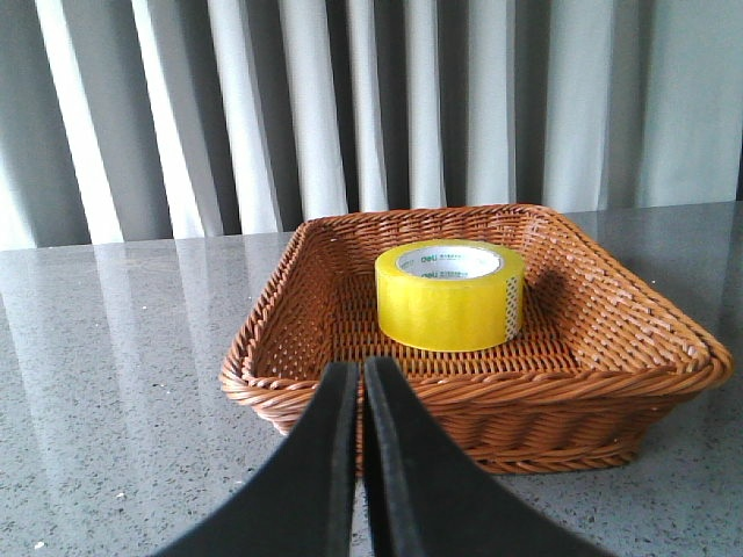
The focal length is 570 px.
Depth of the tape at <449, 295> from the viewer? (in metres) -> It's 0.385 metres away.
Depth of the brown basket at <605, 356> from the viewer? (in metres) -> It's 0.350 metres away.
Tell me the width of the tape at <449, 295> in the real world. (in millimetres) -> Roughly 104 millimetres.
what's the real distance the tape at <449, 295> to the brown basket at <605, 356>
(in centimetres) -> Approximately 10.2 centimetres.
